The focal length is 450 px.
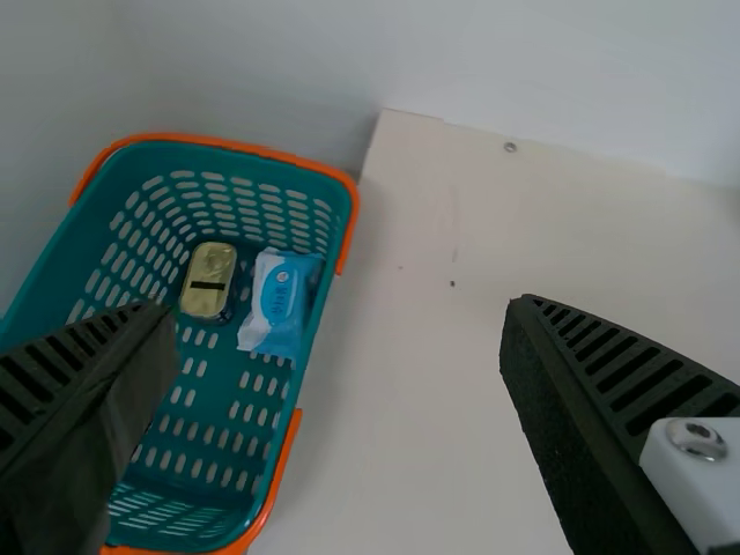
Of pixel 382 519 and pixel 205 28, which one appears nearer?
pixel 382 519

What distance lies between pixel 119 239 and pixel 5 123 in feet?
0.491

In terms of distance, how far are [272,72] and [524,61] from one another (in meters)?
0.302

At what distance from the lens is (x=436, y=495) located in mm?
389

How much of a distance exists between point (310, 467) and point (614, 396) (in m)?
0.363

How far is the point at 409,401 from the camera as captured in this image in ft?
1.387

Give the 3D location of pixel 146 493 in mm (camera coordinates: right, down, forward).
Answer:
(-238, 237, 475)

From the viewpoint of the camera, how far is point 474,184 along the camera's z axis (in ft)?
1.758

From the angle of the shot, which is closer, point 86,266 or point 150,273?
point 86,266

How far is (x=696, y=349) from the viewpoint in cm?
45.9

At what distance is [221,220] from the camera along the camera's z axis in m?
0.599

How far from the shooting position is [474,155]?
555mm

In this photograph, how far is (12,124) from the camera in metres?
0.447

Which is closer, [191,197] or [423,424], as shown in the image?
[423,424]

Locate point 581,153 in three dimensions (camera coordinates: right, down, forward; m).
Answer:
(0.266, -0.148, 0.565)

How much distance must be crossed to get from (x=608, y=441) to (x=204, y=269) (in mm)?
562

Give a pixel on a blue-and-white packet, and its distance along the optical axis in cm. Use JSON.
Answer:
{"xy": [279, 304], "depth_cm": 55.2}

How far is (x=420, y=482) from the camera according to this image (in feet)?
1.287
